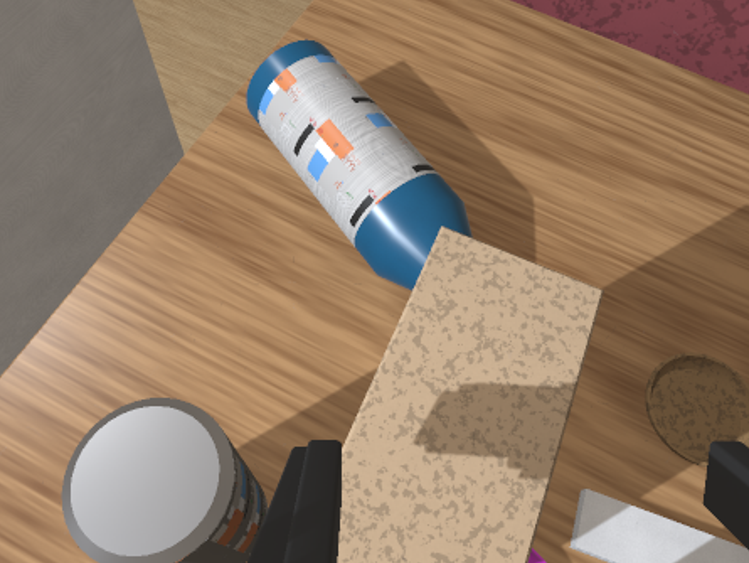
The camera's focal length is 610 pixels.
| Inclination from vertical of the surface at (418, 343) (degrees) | 90 |
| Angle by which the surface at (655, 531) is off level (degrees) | 0 |
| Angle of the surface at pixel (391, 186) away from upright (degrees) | 76 |
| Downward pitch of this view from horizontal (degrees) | 63 |
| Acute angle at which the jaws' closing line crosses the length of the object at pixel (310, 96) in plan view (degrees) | 54 |
